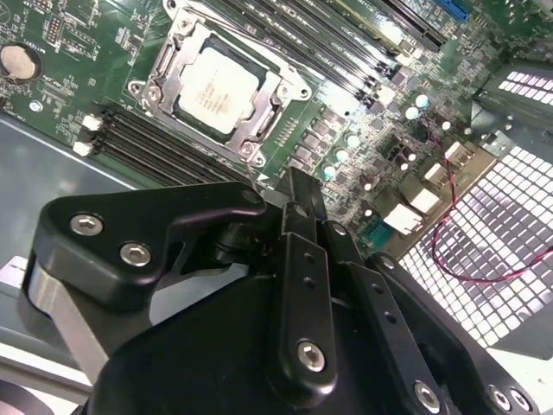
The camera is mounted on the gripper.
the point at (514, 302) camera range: 15.9 cm.
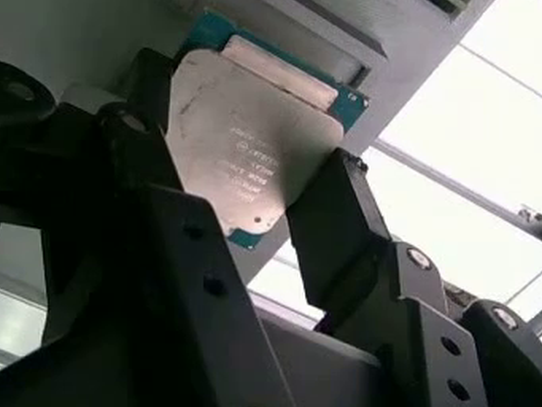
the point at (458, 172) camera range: 21.2 cm.
